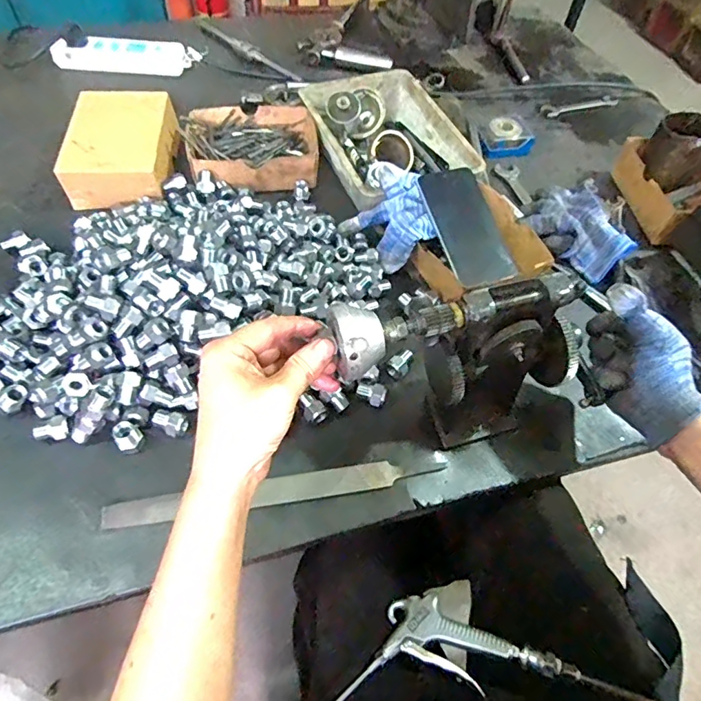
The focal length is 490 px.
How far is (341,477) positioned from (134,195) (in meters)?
0.446

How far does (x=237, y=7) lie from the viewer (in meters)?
2.048

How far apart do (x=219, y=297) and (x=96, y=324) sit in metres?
0.112

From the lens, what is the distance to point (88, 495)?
1.401 feet

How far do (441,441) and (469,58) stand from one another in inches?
30.53

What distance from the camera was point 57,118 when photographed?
0.740 m

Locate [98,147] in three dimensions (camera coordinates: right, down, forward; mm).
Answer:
(-315, -254, 612)

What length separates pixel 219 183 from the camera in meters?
0.636

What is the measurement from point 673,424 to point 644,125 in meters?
0.663

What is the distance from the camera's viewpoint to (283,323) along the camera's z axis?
32.8 cm

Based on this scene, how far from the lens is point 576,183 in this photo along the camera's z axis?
0.734 m

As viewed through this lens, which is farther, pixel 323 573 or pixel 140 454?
pixel 323 573

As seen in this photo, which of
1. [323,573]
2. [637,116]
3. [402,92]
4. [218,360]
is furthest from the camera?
[637,116]

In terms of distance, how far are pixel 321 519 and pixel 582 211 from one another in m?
0.502

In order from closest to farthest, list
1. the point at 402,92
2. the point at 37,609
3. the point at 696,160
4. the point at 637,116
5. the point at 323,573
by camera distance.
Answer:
the point at 37,609, the point at 323,573, the point at 696,160, the point at 402,92, the point at 637,116

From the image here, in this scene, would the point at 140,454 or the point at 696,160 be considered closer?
the point at 140,454

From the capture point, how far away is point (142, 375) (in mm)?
455

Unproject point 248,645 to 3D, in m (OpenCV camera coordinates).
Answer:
(-0.184, 0.533, 0.885)

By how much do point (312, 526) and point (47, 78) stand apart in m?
0.822

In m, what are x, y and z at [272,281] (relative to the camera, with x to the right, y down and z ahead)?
(-0.081, -0.071, 0.506)

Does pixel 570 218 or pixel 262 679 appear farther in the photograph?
pixel 262 679

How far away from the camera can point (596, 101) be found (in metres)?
0.853

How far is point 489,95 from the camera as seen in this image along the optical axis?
0.853 m
